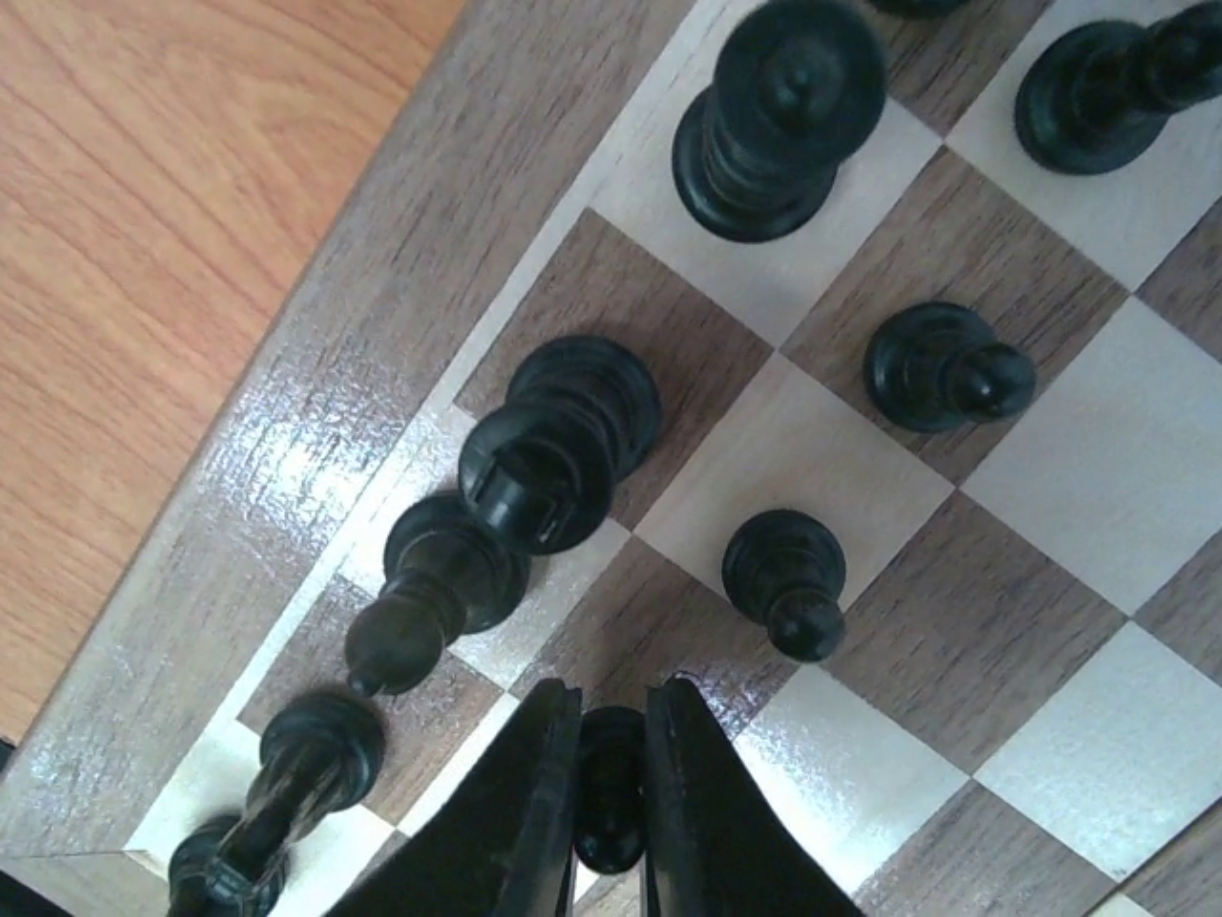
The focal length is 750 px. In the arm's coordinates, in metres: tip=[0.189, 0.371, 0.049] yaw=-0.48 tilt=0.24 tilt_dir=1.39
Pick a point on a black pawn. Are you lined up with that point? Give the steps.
Black pawn: pixel (783, 564)
Going straight down, the gripper lands at: (620, 722)
Gap right in the image ≈ 0.019 m
Gap up in the image ≈ 0.022 m
Image right, in the arm's axes = (cos(yaw), sin(yaw)) = (cos(-0.48), sin(-0.48)) = (0.887, -0.462)
Image up, in the arm's axes = (-sin(yaw), cos(yaw)) = (0.462, 0.887)
Move = gap right × image right + gap up × image up = 0.019 × (0.887, -0.462) + 0.022 × (0.462, 0.887) = (0.027, 0.011) m
New position = tip + move = (0.189, 0.371) + (0.027, 0.011) = (0.216, 0.382) m
Length of the move = √(0.027² + 0.011²) = 0.029 m
Lined up (within 0.02 m)? 0.029 ≥ 0.02, so no
